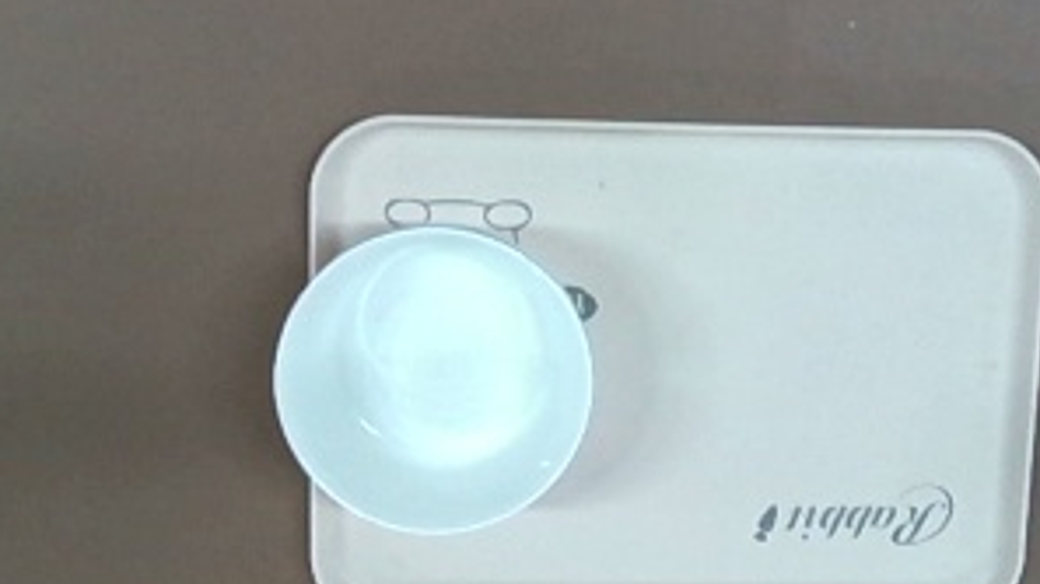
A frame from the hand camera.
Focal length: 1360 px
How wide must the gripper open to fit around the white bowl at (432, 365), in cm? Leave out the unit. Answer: 11.9
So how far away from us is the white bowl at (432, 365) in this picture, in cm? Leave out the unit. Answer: 55.2
